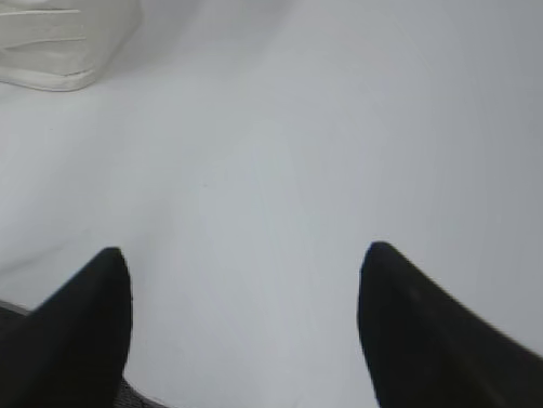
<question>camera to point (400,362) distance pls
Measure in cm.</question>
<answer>Approx. 9.8 centimetres.</answer>
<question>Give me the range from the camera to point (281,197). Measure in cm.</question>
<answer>Approx. 39.5 centimetres.</answer>
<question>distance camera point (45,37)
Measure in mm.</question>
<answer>Approx. 399 millimetres.</answer>
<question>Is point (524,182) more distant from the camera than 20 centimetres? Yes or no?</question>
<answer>Yes.</answer>
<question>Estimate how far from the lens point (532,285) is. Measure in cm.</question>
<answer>Approx. 36.3 centimetres.</answer>
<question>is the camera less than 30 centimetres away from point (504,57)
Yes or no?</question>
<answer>No.</answer>
